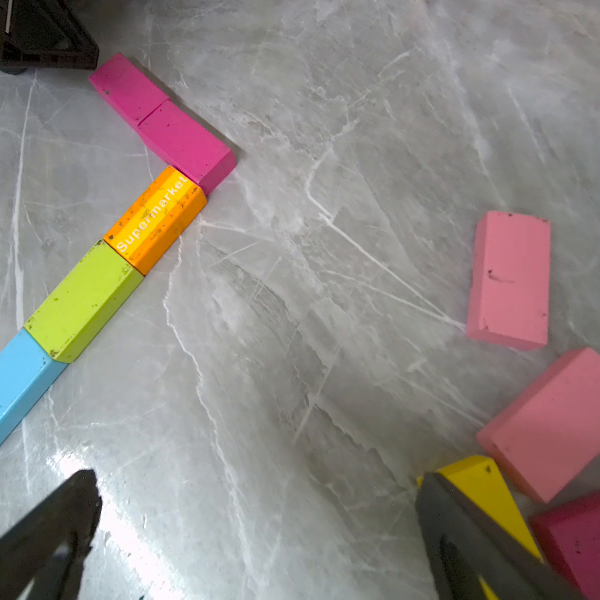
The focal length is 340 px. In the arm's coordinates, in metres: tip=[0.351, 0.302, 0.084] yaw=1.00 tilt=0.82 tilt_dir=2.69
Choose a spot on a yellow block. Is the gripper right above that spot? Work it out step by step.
Yellow block: at (482, 483)
Going straight down, the gripper lands at: (278, 466)
Error right in the picture: about 0.084 m
Error up in the picture: about -0.003 m
Picture right, in the arm's axes = (cos(yaw), sin(yaw)) = (cos(1.00), sin(1.00)) = (0.540, 0.841)
Picture up, in the arm's axes = (-sin(yaw), cos(yaw)) = (-0.841, 0.540)
Move = error right * picture right + error up * picture up = 0.084 * (0.540, 0.841) + (-0.003) * (-0.841, 0.540) = (0.048, 0.069) m
Target = tip + move = (0.351, 0.302) + (0.048, 0.069) = (0.399, 0.371) m
Length of the move = sqrt(0.048^2 + 0.069^2) = 0.084 m
Lined up (within 0.02 m)? 0.084 >= 0.02, so no
